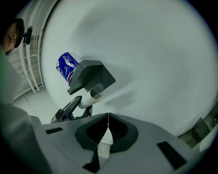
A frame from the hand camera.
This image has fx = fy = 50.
| farther item, the spot at pixel <138, 75> vs the holder located at <90, 76> | The holder located at <90, 76>. |
| farther item, the spot at pixel <98, 65> vs the spot at pixel <73, 50> | The spot at pixel <73, 50>. |
| farther item, the spot at pixel <111, 85> vs the spot at pixel <101, 111> | The spot at pixel <101, 111>. |
| farther item, the spot at pixel <157, 86> vs the spot at pixel <117, 110> | The spot at pixel <117, 110>. |
| d(the holder located at <90, 76>, the spot at pixel <138, 75>) | 19.2 cm. |
